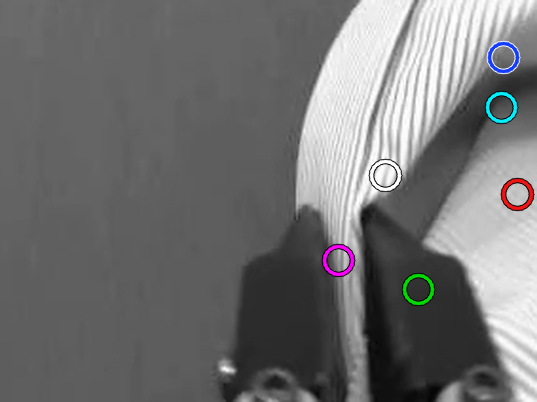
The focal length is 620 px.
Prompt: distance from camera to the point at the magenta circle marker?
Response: 12.5 cm

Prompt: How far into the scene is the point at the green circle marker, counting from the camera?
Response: 10.5 cm

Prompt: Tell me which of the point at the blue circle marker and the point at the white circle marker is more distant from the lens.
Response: The point at the blue circle marker

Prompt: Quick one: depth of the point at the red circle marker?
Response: 15.2 cm

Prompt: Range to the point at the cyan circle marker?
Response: 16.2 cm

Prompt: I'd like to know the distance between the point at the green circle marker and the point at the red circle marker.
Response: 6.0 cm

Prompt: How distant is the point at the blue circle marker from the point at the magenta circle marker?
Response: 6.3 cm

